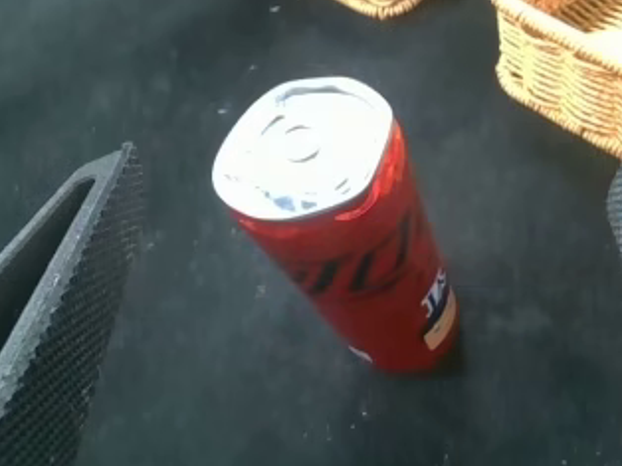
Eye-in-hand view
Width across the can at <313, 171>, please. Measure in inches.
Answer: 2.0
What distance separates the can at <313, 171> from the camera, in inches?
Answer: 7.5
